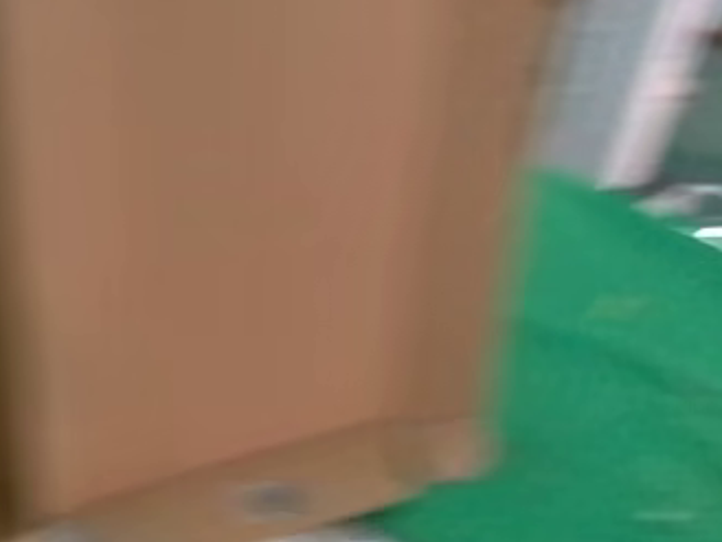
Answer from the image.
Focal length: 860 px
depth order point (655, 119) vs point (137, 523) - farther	point (655, 119)
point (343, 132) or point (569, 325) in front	point (343, 132)
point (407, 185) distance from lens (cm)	37
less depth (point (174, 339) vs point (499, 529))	point (174, 339)
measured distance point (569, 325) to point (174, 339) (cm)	34
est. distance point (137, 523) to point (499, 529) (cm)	16
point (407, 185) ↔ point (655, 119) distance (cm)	237
